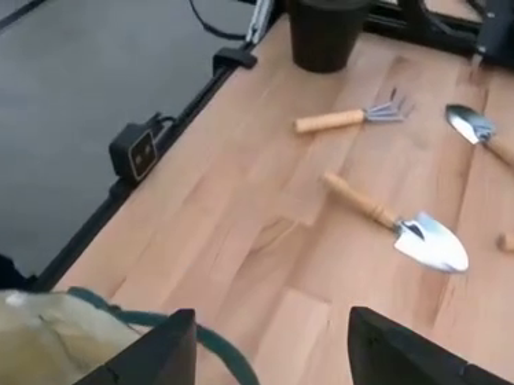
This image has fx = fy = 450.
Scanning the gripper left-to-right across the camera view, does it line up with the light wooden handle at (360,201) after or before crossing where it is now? after
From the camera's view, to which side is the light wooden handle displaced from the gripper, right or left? right
